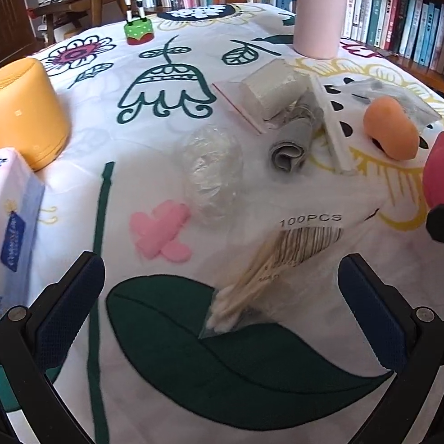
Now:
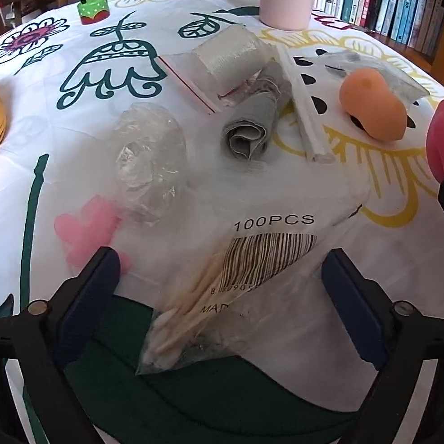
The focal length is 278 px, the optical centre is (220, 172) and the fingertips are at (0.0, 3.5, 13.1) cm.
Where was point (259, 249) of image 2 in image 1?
[300, 238]
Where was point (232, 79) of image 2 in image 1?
[276, 106]
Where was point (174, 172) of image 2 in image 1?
[236, 179]
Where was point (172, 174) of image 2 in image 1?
[234, 180]
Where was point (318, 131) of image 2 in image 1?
[345, 151]
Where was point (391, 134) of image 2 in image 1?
[406, 154]
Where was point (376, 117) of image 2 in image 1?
[393, 139]
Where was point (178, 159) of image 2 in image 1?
[239, 170]
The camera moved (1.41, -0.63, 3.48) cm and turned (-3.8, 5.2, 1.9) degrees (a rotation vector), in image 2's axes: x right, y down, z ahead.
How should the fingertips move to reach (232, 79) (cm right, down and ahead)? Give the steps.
Same point in image 1: (276, 106)
Lens distortion: too large to triangulate
Depth ≈ 16.6 cm
Right of the camera ≈ 0.7 cm
Down from the camera ≈ -5.8 cm
Offset = (right, down, depth) − fingertips = (0.7, -5.8, 16.6) − (0.0, 3.5, 13.1) = (0.7, -9.3, 3.5) cm
Is that point where the fingertips would close? no
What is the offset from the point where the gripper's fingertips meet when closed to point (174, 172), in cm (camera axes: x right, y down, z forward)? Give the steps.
Same point in image 1: (236, 179)
Lens distortion: small
Without the rotation = (236, 179) rotated by (3.8, -5.2, -1.9) degrees = (211, 160)
Shift in x = 211 − 174 = 37 px
Pixels from centre = 211 − 220 = -9 px
Depth = (focal length × move right − pixels from centre × move ahead) / shift = (278 × 1.41 − (-9) × 3.48) / 37 = (391.98 − (-31.32)) / 37 = 423.3 / 37 = 11.4 cm
Right of the camera = (x − centre x) × depth / focal length = (174 − 220) × 11.4 / 278 = -1.9 cm
Down from the camera = (y − centre y) × depth / focal length = (172 − 172) × 11.4 / 278 = 0.0 cm
Offset = (right, down, depth) − fingertips = (-1.9, 0.0, 11.4) − (0.0, 3.5, 13.1) = (-1.9, -3.5, -1.7) cm
Is that point where the fingertips would close? no
